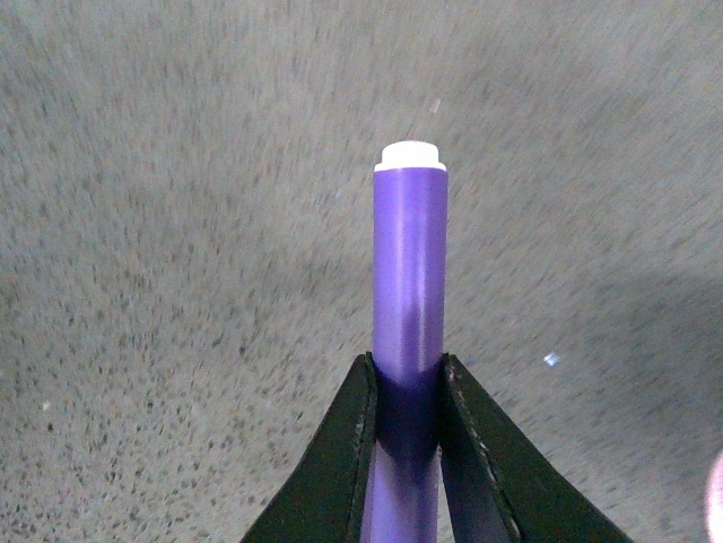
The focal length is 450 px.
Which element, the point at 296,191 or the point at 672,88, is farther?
the point at 672,88

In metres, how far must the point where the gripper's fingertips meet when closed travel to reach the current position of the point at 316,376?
0.089

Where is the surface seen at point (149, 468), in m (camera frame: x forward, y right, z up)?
(0.167, -0.079, -0.071)

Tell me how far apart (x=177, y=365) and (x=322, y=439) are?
127 millimetres

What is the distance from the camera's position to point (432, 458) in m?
0.093

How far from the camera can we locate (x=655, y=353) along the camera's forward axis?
20.6cm

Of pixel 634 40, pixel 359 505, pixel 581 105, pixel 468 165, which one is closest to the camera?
pixel 359 505

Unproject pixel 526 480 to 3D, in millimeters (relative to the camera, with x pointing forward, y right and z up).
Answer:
(64, 24, -29)

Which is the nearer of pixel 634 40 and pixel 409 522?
pixel 409 522

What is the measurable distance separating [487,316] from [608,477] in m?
0.082

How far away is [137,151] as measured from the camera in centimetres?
20.7

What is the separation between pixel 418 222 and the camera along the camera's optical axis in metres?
0.092

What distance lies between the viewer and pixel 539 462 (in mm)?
68

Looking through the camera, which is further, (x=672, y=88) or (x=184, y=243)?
(x=672, y=88)

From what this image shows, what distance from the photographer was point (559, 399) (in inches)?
7.64

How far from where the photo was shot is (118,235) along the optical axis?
0.634ft

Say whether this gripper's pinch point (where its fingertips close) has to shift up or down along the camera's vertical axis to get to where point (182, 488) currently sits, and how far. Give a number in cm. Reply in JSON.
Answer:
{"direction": "down", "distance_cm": 5.7}

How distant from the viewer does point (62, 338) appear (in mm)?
178

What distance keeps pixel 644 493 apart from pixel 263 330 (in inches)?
6.77

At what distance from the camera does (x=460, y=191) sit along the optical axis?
0.221 meters

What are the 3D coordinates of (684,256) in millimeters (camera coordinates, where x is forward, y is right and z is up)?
(224, 161, 11)

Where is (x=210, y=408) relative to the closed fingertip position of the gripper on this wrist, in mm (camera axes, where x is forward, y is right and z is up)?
(74, -68, -30)

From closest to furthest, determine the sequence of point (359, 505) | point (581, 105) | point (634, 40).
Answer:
point (359, 505)
point (581, 105)
point (634, 40)

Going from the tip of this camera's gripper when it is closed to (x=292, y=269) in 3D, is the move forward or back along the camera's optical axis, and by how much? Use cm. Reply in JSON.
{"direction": "forward", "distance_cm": 9.6}

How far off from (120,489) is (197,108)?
0.554ft

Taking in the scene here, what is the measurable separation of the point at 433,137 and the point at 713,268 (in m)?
0.155

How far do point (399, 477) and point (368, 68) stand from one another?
21.1cm
